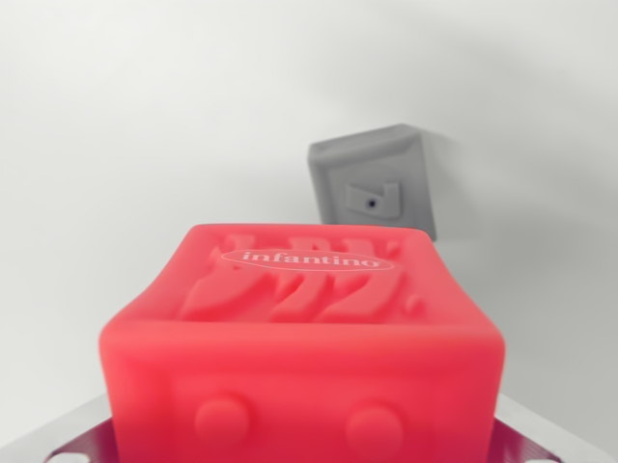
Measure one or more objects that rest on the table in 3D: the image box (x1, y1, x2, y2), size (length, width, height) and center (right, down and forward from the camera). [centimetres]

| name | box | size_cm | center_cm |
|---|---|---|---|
| gray rubber block | [308, 124, 436, 240] | [5.4, 5.1, 5.2] | [3.1, -2.7, 25.9] |

